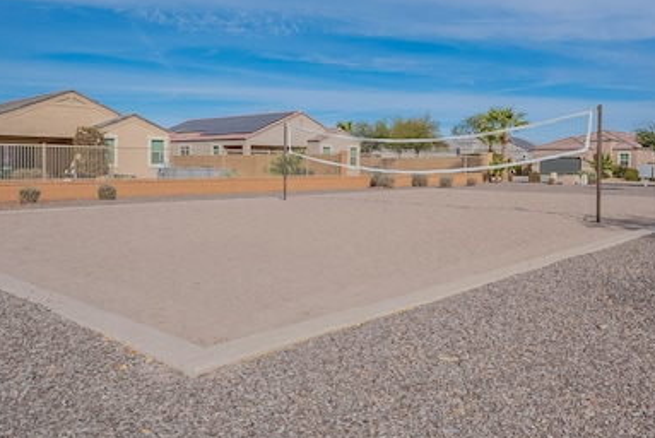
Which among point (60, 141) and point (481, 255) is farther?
point (60, 141)

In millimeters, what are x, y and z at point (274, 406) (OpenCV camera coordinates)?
(-305, 1084, 3605)

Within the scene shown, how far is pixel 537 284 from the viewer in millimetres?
6663

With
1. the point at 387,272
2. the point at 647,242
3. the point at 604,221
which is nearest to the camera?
the point at 387,272

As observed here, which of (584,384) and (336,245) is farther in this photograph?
(336,245)

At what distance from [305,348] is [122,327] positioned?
1666 millimetres

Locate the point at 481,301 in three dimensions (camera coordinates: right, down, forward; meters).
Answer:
(1.53, 0.81, 5.95)

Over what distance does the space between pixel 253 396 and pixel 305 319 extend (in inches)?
69.5

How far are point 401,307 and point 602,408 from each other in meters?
2.44

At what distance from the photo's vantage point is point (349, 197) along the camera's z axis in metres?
23.6

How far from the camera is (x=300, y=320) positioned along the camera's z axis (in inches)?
214

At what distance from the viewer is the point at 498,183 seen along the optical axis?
3603 cm

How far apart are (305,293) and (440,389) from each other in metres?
2.94

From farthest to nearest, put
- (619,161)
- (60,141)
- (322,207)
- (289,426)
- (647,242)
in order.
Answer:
(619,161) → (60,141) → (322,207) → (647,242) → (289,426)

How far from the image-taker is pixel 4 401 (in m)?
3.72

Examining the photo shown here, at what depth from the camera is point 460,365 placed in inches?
167

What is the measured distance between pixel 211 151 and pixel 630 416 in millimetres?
42746

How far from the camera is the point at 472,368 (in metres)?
4.17

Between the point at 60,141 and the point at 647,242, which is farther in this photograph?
the point at 60,141

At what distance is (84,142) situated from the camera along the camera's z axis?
1199 inches

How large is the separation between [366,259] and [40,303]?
441 centimetres

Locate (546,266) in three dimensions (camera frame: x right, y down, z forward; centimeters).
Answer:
(289, 61, 783)

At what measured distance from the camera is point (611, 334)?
4.87m
